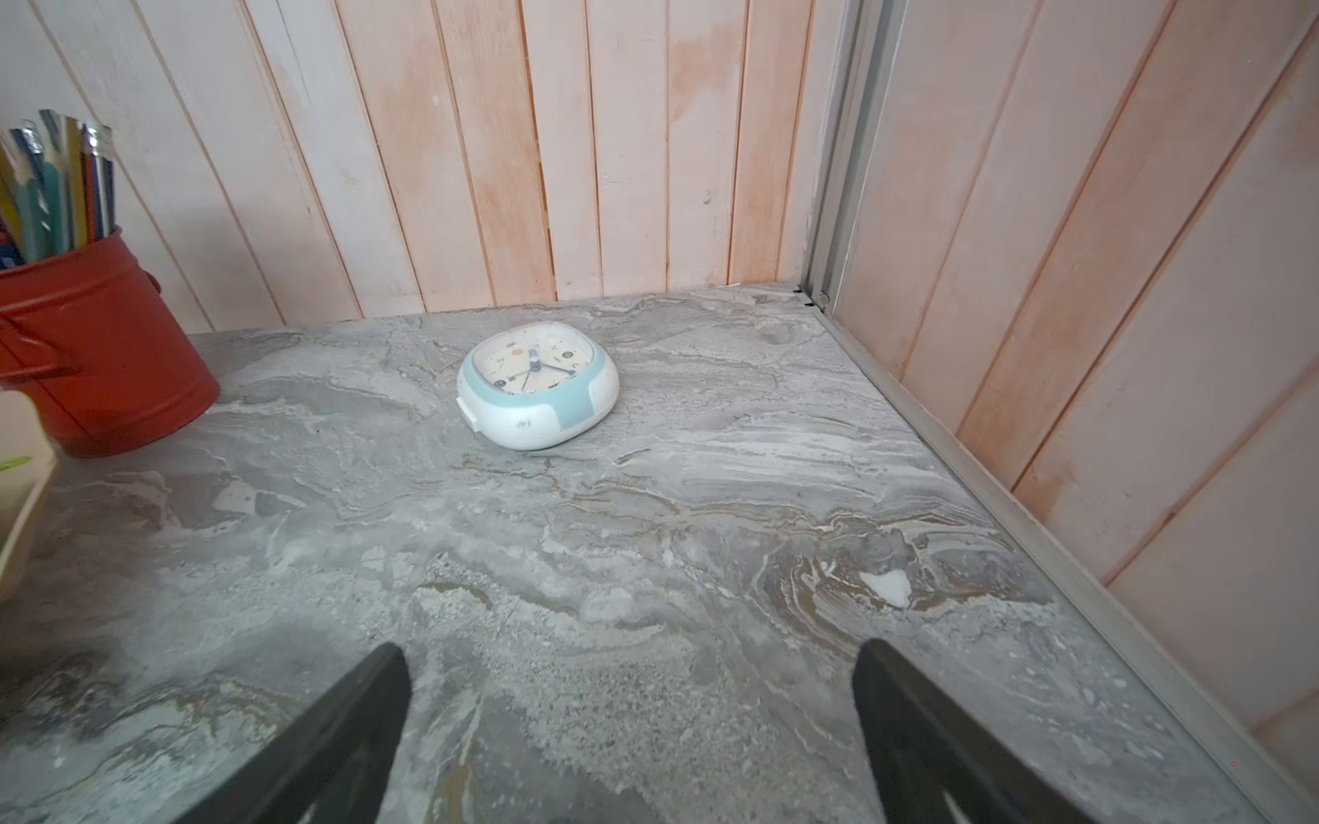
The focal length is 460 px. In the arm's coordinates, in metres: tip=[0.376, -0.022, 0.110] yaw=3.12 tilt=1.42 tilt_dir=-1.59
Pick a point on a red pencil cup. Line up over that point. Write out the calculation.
Red pencil cup: at (98, 353)
Spot straight below the gripper: below the image
Error right in the image ≈ -0.322 m
Error up in the image ≈ 0.204 m
Image right, in the arm's axes = (cos(yaw), sin(yaw)) = (cos(3.12), sin(3.12)) = (-1.000, 0.022)
Image up, in the arm's axes = (-sin(yaw), cos(yaw)) = (-0.022, -1.000)
Move = error right · image right + error up · image up = -0.322 · (-1.000, 0.022) + 0.204 · (-0.022, -1.000) = (0.318, -0.211) m
Target = tip + move = (0.376, -0.022) + (0.318, -0.211) = (0.694, -0.233) m
Length of the move = √(0.318² + (-0.211)²) = 0.382 m
Already lined up (within 0.02 m)? 0.382 ≥ 0.02, so no
